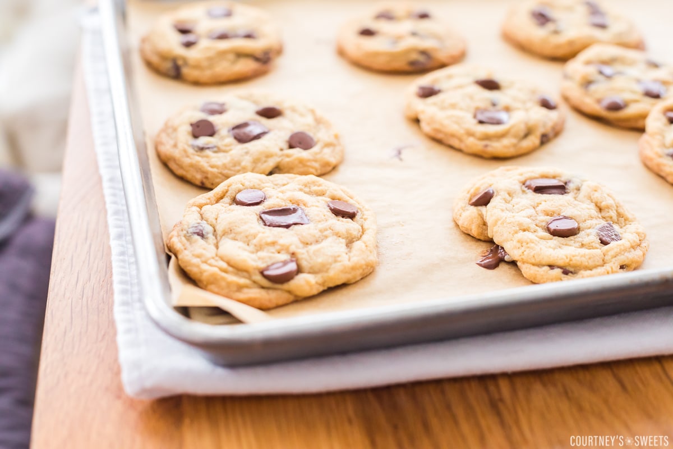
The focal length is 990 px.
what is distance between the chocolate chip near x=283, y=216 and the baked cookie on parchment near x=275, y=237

1.3 cm

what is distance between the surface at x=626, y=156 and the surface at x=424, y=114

8.9 cm

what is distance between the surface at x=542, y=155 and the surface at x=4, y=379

25.1 cm

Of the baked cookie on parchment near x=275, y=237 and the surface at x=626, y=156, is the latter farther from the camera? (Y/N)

Y

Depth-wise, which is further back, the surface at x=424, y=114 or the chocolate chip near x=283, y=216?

the surface at x=424, y=114

